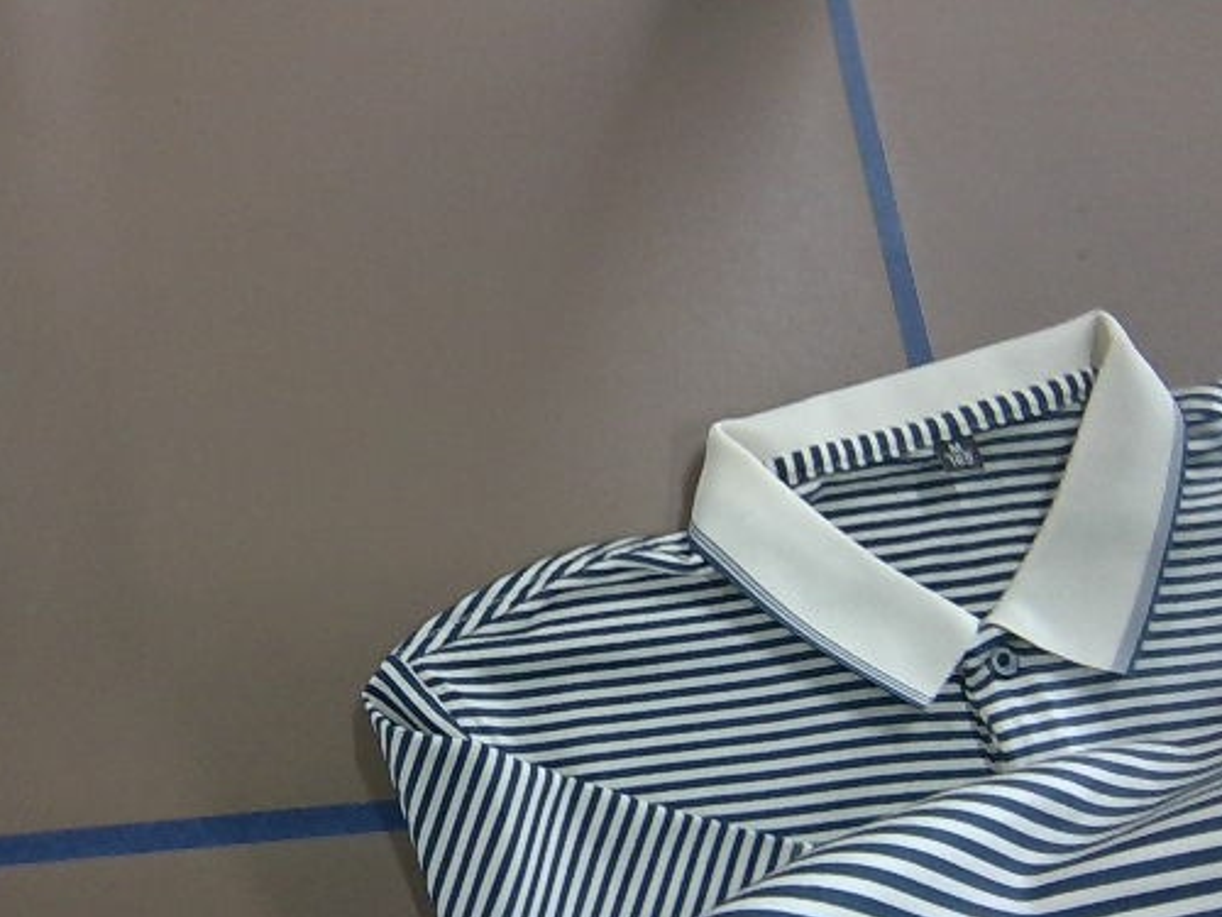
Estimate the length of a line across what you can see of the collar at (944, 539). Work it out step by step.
Real size ≈ 16.5 cm
Endpoints: (753, 596), (1178, 471)
Size in pixels = sqrt((1178 - 753)^2 + (596 - 471)^2) = 443 px
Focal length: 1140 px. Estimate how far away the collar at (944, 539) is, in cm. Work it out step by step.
Depth = focal length * real size / size in pixels = 1140 * 16.5 / 443 = 42.5 cm
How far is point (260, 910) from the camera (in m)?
0.37
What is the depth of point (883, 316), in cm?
43.9
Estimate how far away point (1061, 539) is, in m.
0.41
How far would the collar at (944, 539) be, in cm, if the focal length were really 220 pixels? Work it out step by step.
Depth = focal length * real size / size in pixels = 220 * 16.5 / 443 = 8.2 cm
